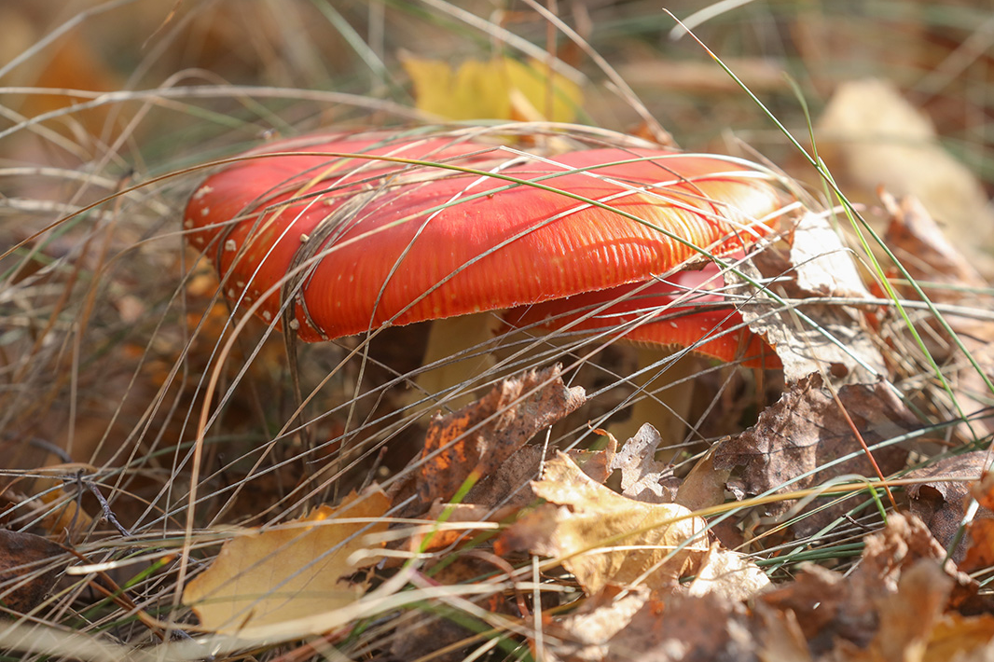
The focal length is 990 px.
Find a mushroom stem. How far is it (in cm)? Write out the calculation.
Pixel: (453, 362)
Endpoints: (414, 414), (485, 312)
Size in the image = √((485 − 414)² + (414 − 312)²) = 124 px
Real size ≈ 3.3 cm
Depth = focal length × real size ÷ size in the image = 990 × 3.3 ÷ 124 = 26.3 cm
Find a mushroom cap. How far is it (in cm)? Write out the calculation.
Pixel: (458, 226)
Endpoints: (189, 239), (784, 199)
Size in the image = √((784 − 189)² + (239 − 199)²) = 596 px
Real size ≈ 13.2 cm
Depth = focal length × real size ÷ size in the image = 990 × 13.2 ÷ 596 = 21.9 cm
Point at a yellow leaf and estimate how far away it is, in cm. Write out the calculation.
Pixel: (285, 568)
Endpoints: (198, 614), (386, 507)
Size in the image = √((386 − 198)² + (614 − 507)²) = 216 px
Real size ≈ 4.3 cm
Depth = focal length × real size ÷ size in the image = 990 × 4.3 ÷ 216 = 19.7 cm
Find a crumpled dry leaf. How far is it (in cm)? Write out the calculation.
Pixel: (606, 533)
Endpoints: (528, 513), (703, 556)
Size in the image = √((703 − 528)² + (556 − 513)²) = 180 px
Real size ≈ 3.6 cm
Depth = focal length × real size ÷ size in the image = 990 × 3.6 ÷ 180 = 19.8 cm
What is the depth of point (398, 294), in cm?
20.6
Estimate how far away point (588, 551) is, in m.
0.191
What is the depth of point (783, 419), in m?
0.225
